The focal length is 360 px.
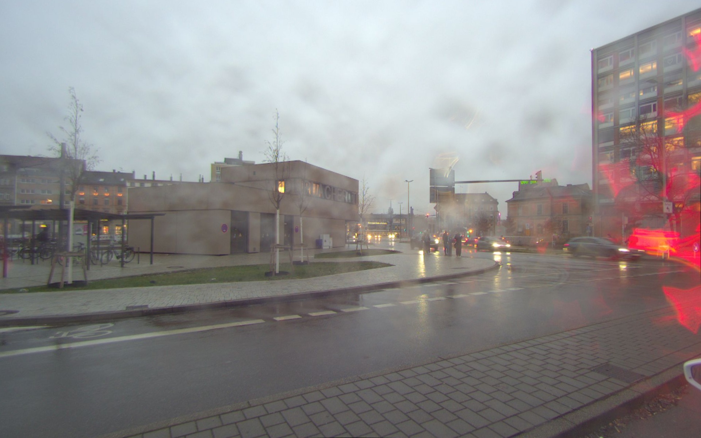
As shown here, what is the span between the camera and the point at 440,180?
86.0ft

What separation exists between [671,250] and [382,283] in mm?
24403

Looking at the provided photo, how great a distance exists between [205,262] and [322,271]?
8.65 metres

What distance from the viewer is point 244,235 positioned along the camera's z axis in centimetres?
2551

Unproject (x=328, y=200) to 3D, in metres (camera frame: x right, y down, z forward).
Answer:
(-2.49, -2.08, 36.16)

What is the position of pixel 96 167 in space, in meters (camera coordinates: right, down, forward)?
(-8.10, -1.64, 11.35)

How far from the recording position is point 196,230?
77.2 feet

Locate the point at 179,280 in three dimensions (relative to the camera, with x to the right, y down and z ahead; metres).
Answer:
(-5.69, 1.85, 11.74)

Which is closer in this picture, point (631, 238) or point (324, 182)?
point (631, 238)

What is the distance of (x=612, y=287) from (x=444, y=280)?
2161 centimetres

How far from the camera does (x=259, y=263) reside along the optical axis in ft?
62.1

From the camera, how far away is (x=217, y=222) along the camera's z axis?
75.2 feet

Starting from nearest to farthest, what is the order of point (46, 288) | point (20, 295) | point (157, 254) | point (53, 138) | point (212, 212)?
1. point (20, 295)
2. point (46, 288)
3. point (53, 138)
4. point (157, 254)
5. point (212, 212)

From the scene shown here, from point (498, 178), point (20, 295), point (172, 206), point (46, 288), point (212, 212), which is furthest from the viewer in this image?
point (498, 178)

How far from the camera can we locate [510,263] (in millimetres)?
59367

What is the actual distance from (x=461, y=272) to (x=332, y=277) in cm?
493

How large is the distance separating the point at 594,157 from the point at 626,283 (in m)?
58.6

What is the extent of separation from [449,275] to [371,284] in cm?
382

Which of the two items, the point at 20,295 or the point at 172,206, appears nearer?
the point at 20,295

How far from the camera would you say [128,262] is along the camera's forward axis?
17.6 meters

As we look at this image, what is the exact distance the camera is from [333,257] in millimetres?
21129

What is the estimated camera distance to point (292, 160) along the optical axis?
1238 inches
